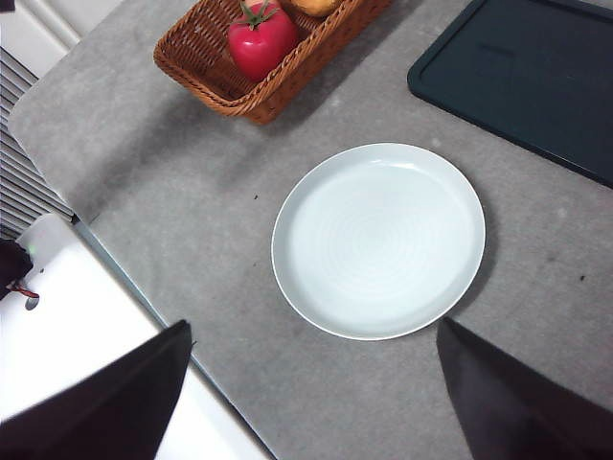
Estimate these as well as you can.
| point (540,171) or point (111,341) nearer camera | point (540,171) |
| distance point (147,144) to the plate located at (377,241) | 13.2 in |
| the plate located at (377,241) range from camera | 15.1 in |
